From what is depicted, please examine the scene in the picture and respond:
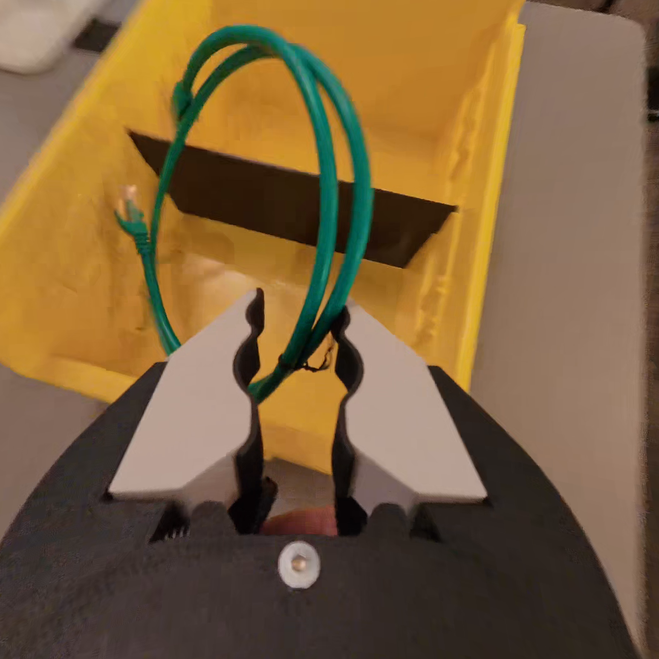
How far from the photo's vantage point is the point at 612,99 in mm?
333

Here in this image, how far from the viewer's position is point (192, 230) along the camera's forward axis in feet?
0.85

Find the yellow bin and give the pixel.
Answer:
(376, 30)

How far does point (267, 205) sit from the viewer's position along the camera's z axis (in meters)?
0.23

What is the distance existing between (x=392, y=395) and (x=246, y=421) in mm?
36

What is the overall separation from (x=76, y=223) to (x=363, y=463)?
19.7 cm

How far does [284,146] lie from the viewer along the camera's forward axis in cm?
29.2

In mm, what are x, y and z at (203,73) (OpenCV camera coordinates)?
(-91, -182, 236)

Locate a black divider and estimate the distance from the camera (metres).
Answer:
[287, 203], 0.222 metres

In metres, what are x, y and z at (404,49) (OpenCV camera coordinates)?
(0.050, -0.197, 0.248)

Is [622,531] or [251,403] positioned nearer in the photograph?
[251,403]

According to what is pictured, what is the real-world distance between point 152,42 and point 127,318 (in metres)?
0.17

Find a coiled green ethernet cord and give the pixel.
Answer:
(332, 168)

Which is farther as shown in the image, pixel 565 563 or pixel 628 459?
pixel 628 459

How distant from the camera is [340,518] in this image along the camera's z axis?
0.21 m

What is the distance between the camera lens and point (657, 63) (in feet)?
4.68

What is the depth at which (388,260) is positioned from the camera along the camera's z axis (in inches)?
10.16

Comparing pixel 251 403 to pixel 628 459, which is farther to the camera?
pixel 628 459

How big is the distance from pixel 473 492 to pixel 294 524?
16.9 cm

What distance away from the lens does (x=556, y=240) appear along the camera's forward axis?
0.28 meters
